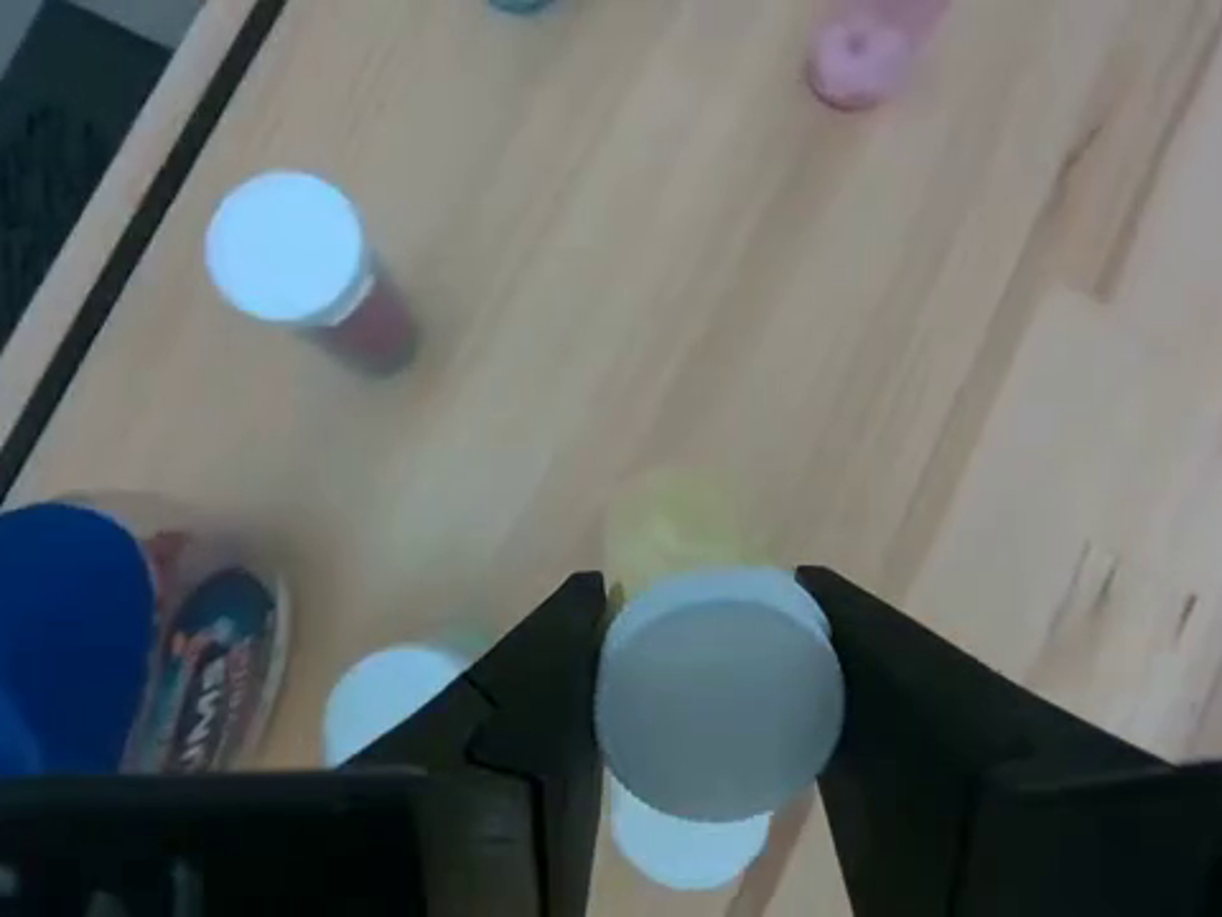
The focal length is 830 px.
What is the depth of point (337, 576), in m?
0.192
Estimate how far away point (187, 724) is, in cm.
14.0
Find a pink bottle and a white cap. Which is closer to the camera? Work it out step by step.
Pink bottle: at (869, 77), depth: about 20.4 cm
White cap: at (286, 245), depth: about 13.7 cm
Comparison: 13.7 < 20.4
Closer to the camera: white cap
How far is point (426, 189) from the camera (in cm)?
20.2
